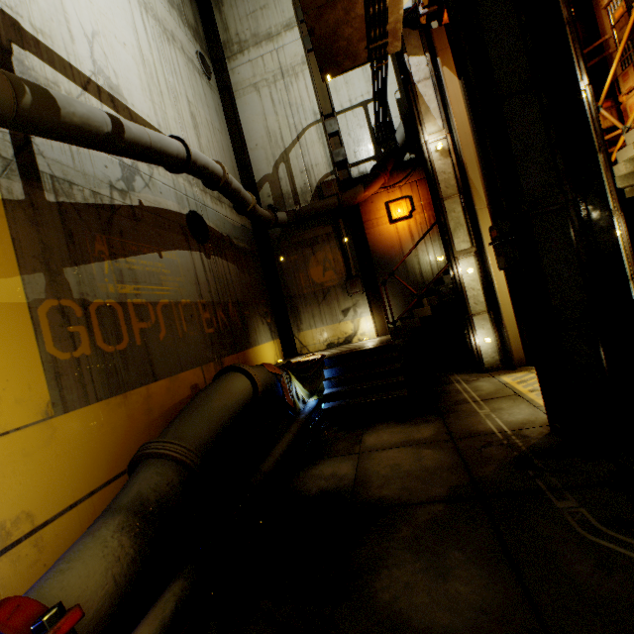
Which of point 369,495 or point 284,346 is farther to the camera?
point 284,346

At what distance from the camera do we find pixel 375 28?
6840 mm

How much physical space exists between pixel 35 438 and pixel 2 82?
3.51 m

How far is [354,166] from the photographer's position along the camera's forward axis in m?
10.9

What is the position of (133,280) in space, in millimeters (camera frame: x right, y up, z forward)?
(-3143, 618, 5422)

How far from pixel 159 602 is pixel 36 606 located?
34.8 inches

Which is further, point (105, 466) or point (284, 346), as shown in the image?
point (284, 346)

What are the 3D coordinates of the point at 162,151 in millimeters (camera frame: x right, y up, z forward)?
(-2475, 2666, 5094)

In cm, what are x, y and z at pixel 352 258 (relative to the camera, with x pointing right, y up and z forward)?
(123, 206, 1110)

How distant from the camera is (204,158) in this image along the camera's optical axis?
638 centimetres

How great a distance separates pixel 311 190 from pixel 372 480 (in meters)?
9.73

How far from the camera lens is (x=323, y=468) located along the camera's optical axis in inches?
199

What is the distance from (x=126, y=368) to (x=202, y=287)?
299cm

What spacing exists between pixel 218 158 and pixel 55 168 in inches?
251

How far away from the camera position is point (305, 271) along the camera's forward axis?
37.7 feet

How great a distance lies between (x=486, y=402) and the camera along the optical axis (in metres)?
6.07

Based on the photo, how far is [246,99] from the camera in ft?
38.2

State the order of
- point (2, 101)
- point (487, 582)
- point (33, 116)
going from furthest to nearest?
1. point (33, 116)
2. point (2, 101)
3. point (487, 582)

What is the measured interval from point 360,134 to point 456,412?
948cm

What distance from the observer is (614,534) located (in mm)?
2650

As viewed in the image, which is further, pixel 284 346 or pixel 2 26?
pixel 284 346

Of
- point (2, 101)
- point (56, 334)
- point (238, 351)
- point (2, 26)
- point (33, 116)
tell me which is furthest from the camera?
point (238, 351)

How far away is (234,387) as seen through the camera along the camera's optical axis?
17.8 feet
